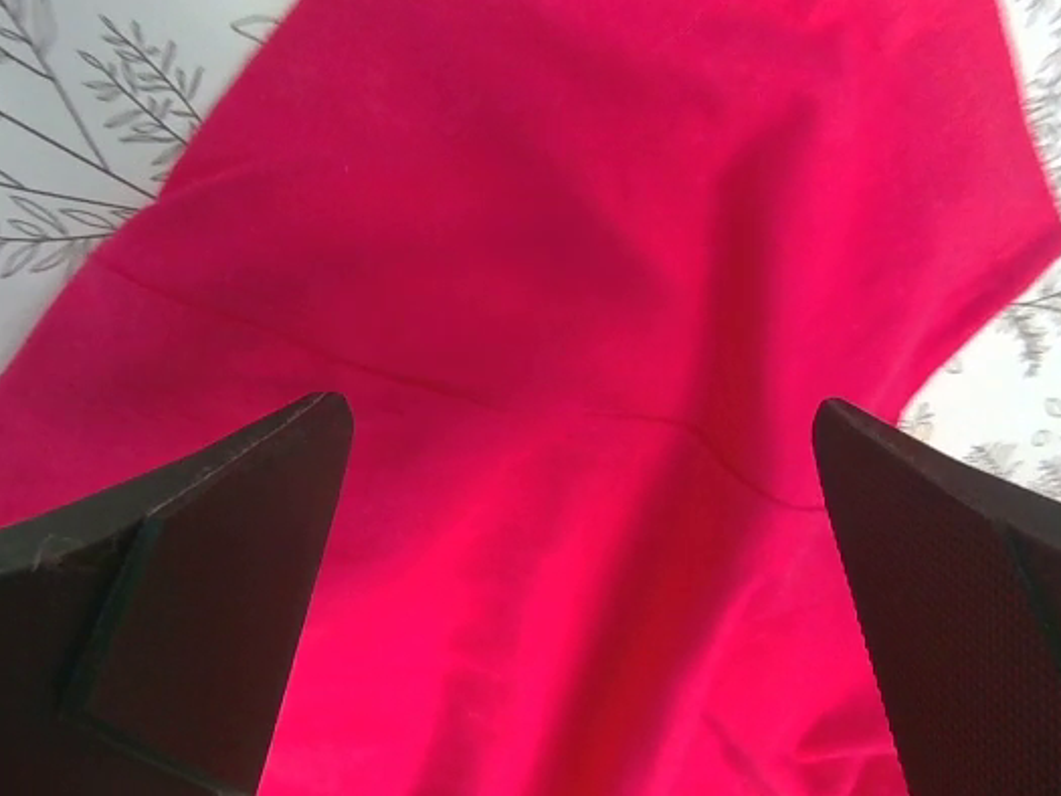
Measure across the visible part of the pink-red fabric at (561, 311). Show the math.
Real span ≈ 23.3 cm
Edge pixels: (51, 311), (995, 311)
Span in pixels = 995 − 51 = 944 px
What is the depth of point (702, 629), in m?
0.23
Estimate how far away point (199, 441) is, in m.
0.17
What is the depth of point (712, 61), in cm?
17.1
